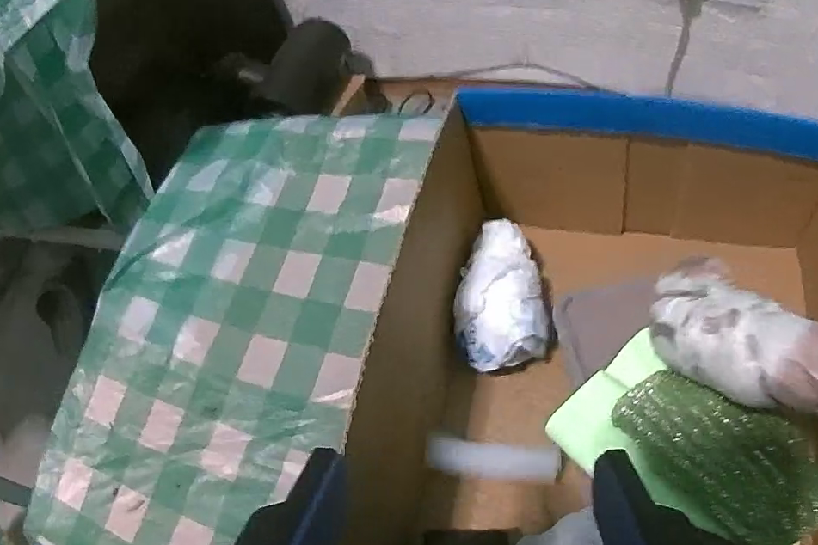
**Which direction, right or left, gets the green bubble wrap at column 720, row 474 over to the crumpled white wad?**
left

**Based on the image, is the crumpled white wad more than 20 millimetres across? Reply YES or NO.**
YES

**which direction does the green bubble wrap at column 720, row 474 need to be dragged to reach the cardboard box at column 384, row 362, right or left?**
left

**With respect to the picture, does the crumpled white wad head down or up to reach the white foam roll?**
down

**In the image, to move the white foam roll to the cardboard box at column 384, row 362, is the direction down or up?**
up

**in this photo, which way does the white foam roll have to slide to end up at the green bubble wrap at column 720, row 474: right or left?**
right

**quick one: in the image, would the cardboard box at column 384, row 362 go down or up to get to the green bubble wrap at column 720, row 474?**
down

